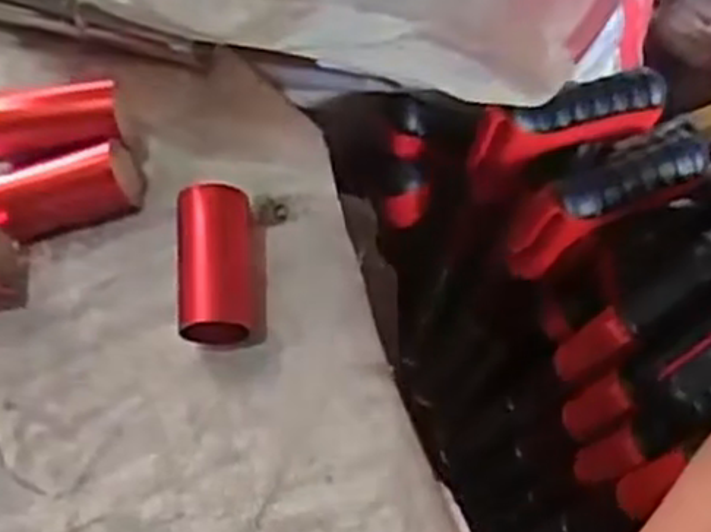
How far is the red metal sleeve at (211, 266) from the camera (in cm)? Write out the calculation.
Edges: (216, 183), (216, 347)
True size: about 6.8 cm
Apparent size = 347 - 183 = 164 px
Focal length: about 1000 px
Distance from the camera = focal length * true size / apparent size = 1000 * 6.8 / 164 = 41.5 cm
